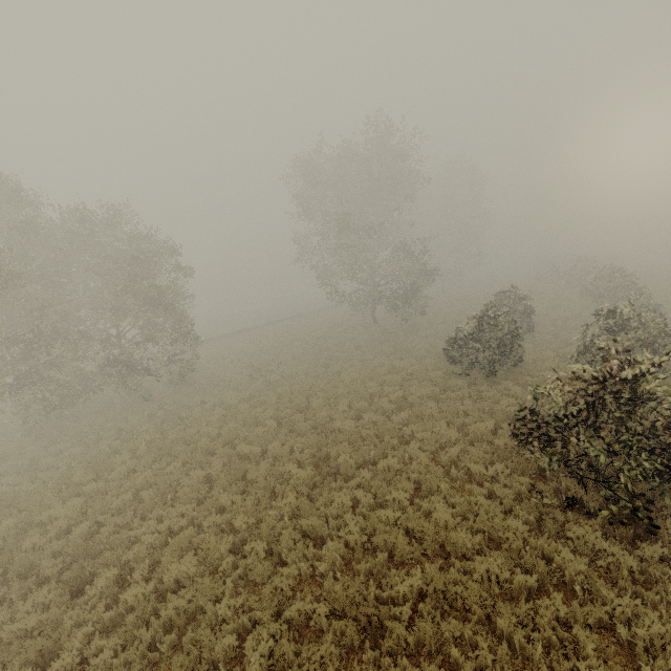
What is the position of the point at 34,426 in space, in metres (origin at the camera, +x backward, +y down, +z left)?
(-18.69, 5.05, 16.79)

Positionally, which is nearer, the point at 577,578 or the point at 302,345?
the point at 577,578

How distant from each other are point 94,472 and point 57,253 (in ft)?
37.9

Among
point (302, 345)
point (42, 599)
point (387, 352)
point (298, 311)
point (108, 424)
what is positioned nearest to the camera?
point (42, 599)

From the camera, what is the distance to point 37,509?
10.2 m

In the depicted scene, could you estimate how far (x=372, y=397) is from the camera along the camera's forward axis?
16.0 m

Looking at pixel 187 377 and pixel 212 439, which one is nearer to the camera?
pixel 212 439

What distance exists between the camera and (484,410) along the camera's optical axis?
1285 cm

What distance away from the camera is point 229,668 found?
5.80 metres

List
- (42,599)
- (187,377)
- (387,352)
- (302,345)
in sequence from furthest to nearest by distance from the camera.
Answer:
(302,345) > (187,377) > (387,352) > (42,599)

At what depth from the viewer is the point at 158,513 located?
32.2ft

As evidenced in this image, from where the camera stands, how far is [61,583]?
7.69 meters

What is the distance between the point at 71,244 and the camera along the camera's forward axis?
18.4m

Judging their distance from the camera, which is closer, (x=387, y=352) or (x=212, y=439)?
(x=212, y=439)

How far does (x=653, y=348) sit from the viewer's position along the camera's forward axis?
11.7m

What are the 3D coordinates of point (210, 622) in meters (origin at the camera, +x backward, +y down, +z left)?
(-6.51, 5.56, 2.43)

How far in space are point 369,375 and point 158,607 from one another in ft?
44.1

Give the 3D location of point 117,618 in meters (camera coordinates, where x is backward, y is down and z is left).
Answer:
(-6.98, 5.88, 4.52)

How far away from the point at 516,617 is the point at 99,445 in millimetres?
16884

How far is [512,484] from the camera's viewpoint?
28.8ft

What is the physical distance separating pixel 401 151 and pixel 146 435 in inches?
1056

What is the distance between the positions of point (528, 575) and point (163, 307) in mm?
19377

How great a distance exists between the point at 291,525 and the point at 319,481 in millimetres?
1994
